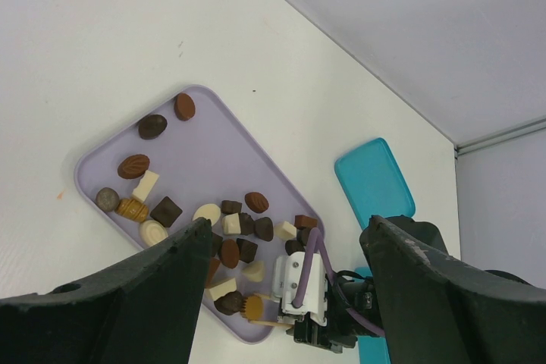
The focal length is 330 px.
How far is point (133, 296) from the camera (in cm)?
7.4
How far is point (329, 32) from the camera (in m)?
0.713
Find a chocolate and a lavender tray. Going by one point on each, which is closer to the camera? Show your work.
Chocolate: at (166, 212), depth: about 37.0 cm
Lavender tray: at (211, 162), depth: about 44.1 cm
Depths: 37.0 < 44.1
Closer: chocolate
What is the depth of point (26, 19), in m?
0.348
